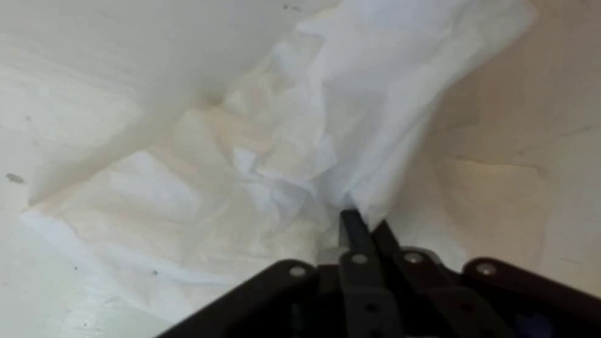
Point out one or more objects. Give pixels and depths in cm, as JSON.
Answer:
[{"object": "paper towel", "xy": [270, 172], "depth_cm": 16.1}]

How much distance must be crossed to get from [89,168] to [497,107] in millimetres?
161

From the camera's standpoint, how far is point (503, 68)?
7.03 inches

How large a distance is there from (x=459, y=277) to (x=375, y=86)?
0.219ft

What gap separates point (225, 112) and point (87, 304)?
10.3 centimetres

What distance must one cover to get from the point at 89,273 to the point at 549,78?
0.666ft

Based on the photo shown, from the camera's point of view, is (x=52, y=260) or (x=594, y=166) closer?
(x=52, y=260)

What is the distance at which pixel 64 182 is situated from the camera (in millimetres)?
160

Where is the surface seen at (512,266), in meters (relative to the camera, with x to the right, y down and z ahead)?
(0.058, 0.027, 0.124)

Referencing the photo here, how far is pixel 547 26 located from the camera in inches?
6.88

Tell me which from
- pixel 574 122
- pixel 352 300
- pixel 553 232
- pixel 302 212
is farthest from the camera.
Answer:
pixel 553 232

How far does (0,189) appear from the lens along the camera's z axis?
0.512 feet

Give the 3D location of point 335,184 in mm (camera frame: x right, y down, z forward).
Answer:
(13, 6, 162)

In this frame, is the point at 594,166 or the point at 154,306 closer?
the point at 154,306

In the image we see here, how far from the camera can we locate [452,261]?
216 millimetres

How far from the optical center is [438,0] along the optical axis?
0.146 m

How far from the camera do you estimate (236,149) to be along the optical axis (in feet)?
0.526

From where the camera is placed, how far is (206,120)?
159 millimetres
